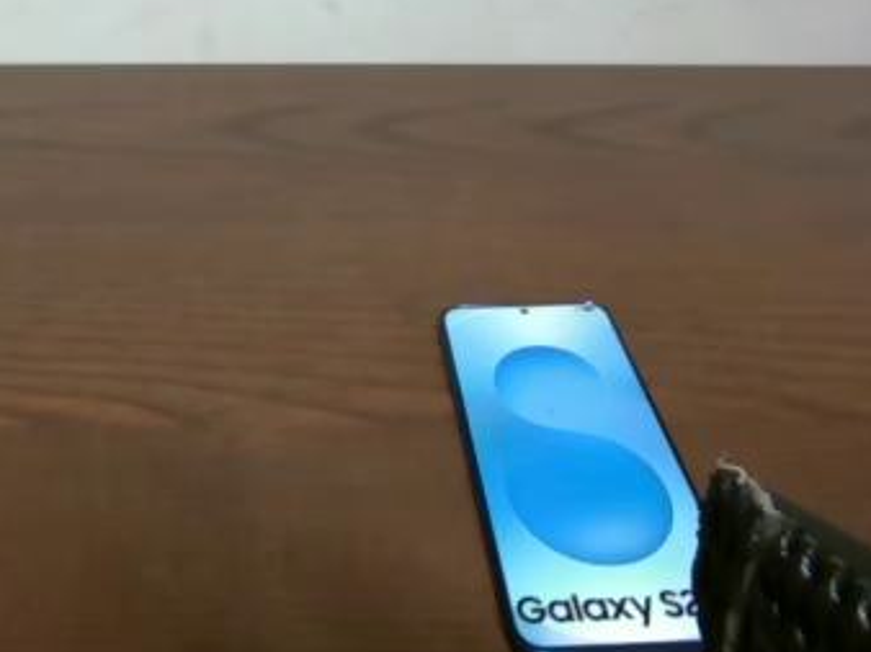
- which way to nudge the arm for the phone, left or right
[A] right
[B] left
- [A] right
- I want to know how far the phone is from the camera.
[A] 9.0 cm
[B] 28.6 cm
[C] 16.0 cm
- [B] 28.6 cm
